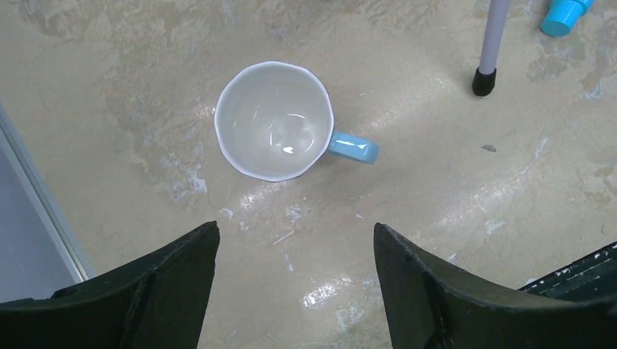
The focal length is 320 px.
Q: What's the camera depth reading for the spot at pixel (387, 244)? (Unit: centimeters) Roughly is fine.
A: 12
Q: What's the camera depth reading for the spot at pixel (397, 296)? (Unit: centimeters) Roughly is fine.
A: 11
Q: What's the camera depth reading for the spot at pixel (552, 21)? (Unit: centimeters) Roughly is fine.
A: 29
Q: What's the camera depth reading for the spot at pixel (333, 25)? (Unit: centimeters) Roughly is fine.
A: 32
